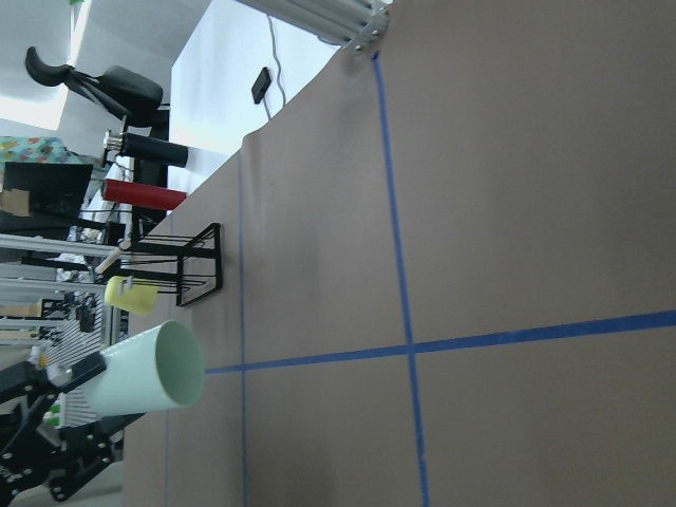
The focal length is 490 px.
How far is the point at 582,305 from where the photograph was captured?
35.7 cm

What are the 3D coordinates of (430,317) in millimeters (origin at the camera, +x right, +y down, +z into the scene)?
(90, 64, 474)

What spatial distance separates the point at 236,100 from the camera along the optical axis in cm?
119.0

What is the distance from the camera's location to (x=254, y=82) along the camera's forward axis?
1.11 meters

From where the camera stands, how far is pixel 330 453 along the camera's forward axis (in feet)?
1.91

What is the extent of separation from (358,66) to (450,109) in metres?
0.18

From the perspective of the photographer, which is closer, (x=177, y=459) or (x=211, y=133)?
(x=177, y=459)

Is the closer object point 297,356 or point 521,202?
point 521,202

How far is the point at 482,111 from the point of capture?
17.62 inches

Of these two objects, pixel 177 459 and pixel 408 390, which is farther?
pixel 177 459

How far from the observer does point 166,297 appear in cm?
115.2

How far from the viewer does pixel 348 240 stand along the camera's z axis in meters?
0.59

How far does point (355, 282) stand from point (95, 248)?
1.18m

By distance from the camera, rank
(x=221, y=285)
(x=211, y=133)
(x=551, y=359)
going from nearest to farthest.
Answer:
(x=551, y=359)
(x=221, y=285)
(x=211, y=133)

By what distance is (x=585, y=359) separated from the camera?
13.80 inches

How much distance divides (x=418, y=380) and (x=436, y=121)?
25.9 cm

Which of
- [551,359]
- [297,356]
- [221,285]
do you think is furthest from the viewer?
[221,285]

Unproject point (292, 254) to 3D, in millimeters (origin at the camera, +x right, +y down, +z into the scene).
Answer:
(-66, 3, 700)

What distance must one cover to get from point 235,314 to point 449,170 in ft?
1.63

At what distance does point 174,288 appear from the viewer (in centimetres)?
109.7

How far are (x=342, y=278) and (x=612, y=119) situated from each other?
1.104ft

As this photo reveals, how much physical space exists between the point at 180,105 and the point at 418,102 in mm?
1245

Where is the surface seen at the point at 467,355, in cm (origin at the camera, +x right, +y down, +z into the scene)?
(11.5, 9.3, 43.5)
